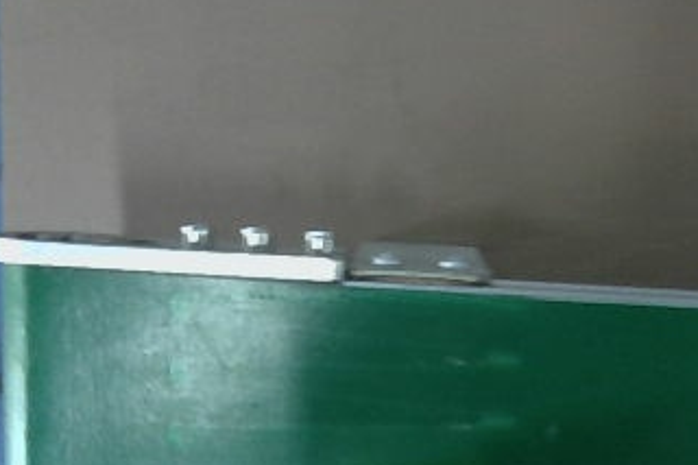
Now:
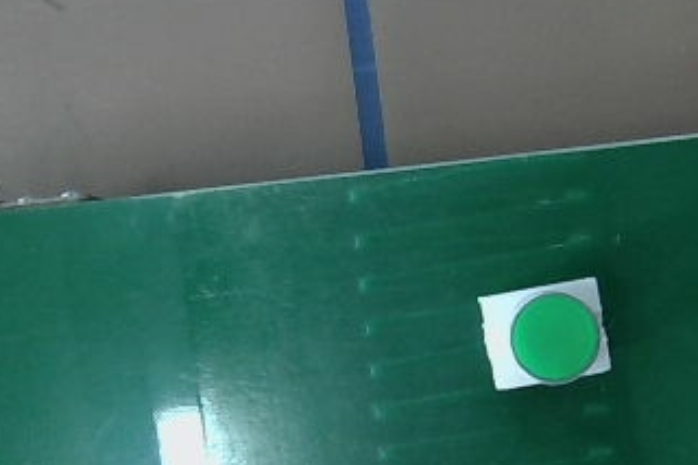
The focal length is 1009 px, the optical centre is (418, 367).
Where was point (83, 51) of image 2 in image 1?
[436, 4]
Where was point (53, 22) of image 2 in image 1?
out of view
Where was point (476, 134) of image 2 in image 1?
out of view
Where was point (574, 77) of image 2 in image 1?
out of view
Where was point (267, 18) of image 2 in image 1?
out of view
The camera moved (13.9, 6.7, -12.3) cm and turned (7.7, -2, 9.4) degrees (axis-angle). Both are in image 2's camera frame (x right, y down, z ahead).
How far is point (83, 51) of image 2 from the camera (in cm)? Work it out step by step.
Match in image 1: (436, 4)
Lens distortion: small
Corrected for the turn = (436, 4) rotated by (-7.7, 2, -9.4) degrees = (423, 149)
Parallax in x = 423 - 83 = 340 px
Pixels from centre = 423 - 418 = 5 px
Depth = (focal length × move right - pixels from centre × move ahead) / parallax = (1009 × 13.9 - 5 × (-12.3)) / 340 = (14025.1 - (-61.5)) / 340 = 14086.6 / 340 = 41.4 cm
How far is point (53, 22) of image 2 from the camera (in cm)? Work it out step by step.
Match in image 1: out of view, so can't triangulate
Estimated depth ≈ 41.4 cm
